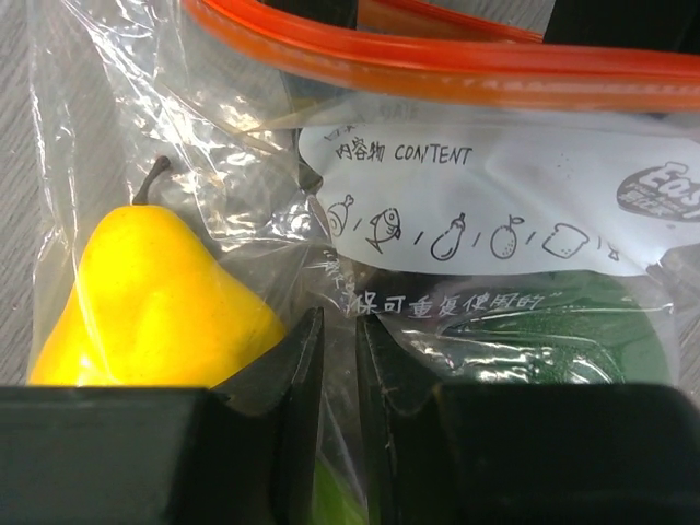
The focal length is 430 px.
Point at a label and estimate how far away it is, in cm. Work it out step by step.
Position in the image: (511, 199)
Edges: (499, 126), (499, 273)
Size in the image = 273 - 126 = 147 px
Actual size ≈ 3.9 cm
Distance from the camera = focal length × actual size / size in the image = 430 × 3.9 / 147 = 11.4 cm
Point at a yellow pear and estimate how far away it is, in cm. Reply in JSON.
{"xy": [154, 314], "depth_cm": 12.1}
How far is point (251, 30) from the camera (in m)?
0.09
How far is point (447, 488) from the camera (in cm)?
3.7
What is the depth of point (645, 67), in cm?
8.3
